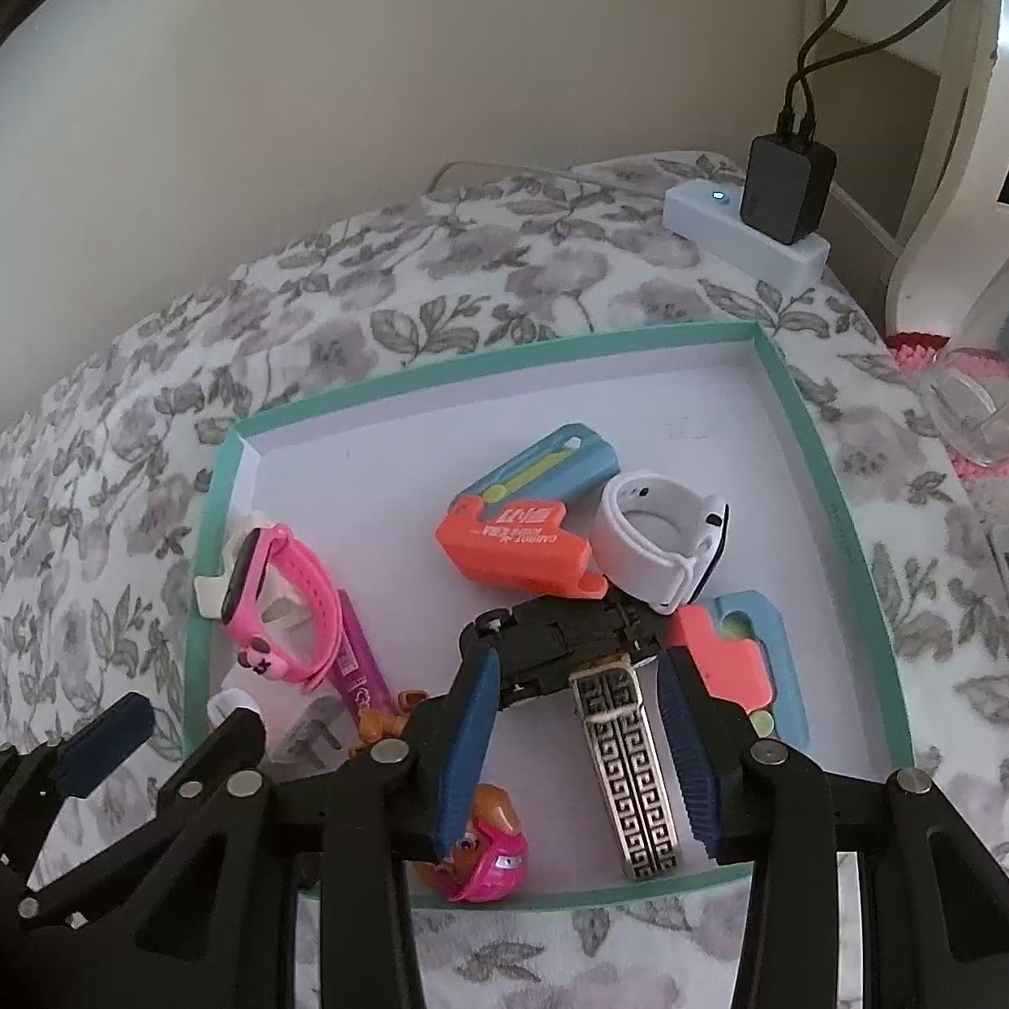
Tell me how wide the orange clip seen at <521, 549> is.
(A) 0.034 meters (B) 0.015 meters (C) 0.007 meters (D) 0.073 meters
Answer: A
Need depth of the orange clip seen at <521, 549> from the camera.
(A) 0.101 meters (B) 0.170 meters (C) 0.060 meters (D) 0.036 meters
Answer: B
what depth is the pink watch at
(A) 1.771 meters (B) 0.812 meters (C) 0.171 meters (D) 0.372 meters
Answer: C
